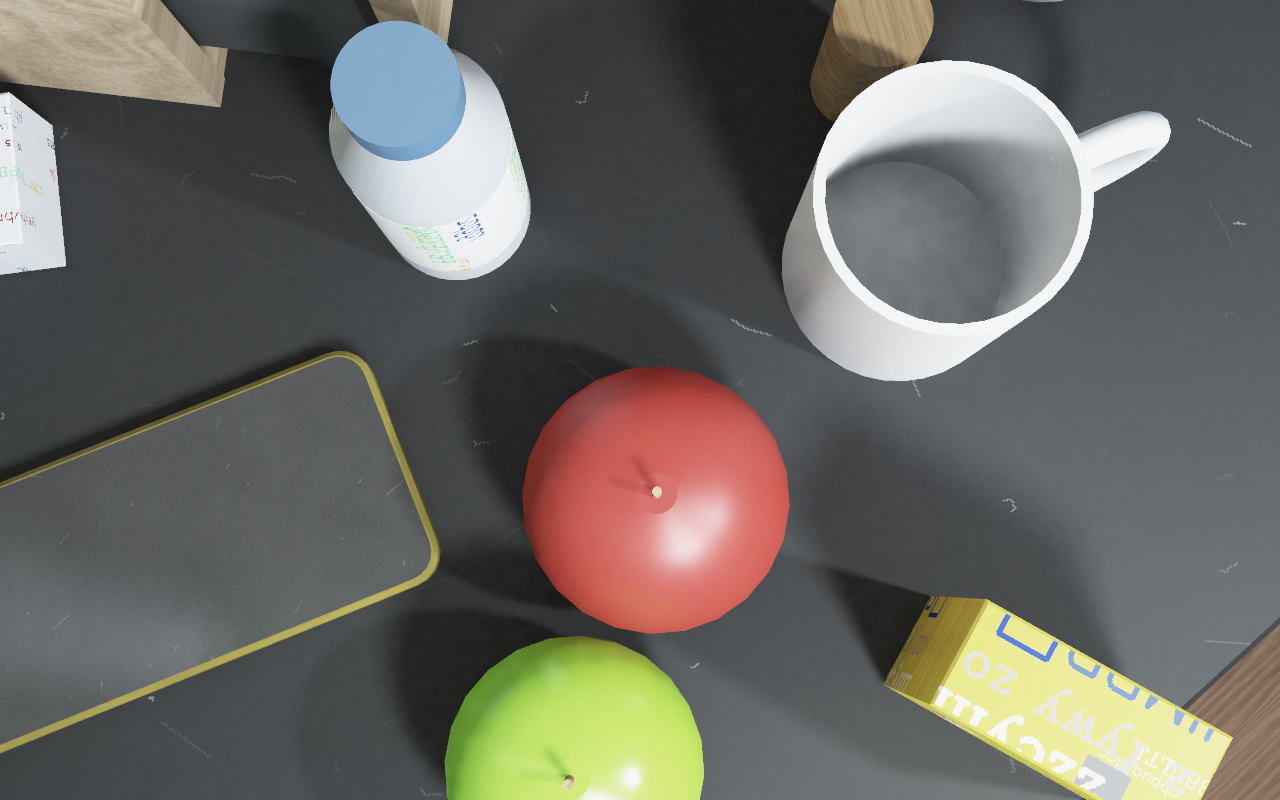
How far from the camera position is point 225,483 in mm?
507

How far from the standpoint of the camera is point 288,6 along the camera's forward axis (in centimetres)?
47.1

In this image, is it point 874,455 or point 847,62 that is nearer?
point 847,62

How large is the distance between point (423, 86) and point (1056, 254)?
17.0 centimetres

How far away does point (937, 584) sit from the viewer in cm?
51.1

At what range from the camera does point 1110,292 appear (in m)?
0.52

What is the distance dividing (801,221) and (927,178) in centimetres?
8.0

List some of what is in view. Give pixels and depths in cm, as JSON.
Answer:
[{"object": "box", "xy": [1053, 705], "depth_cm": 42.4}, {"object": "cylinder", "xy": [867, 48], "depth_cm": 46.4}]

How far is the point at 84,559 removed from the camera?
50.4 cm

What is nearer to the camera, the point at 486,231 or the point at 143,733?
the point at 486,231

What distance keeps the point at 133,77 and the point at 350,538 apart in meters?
0.15

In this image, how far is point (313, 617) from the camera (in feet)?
1.65

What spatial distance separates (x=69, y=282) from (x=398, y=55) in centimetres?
18.0

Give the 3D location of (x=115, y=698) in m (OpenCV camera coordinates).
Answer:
(-0.154, 0.088, 0.500)

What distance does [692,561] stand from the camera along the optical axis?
0.45m

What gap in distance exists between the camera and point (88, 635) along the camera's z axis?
0.50 metres

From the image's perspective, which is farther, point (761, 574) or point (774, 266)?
point (774, 266)

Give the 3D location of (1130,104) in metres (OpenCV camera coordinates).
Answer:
(0.152, -0.091, 0.527)
